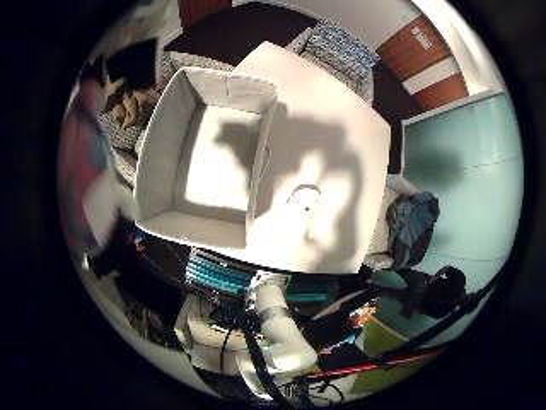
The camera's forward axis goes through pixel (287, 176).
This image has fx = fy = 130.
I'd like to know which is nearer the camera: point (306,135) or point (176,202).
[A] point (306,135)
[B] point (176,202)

[B]

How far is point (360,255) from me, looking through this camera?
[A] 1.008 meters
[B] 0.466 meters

[B]

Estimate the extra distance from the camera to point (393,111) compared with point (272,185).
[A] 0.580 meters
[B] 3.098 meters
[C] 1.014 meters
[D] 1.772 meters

[D]

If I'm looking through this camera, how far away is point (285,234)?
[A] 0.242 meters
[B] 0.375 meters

[B]

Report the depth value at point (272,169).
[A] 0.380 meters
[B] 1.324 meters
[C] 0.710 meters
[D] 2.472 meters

[A]

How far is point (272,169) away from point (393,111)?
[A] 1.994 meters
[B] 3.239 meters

[B]

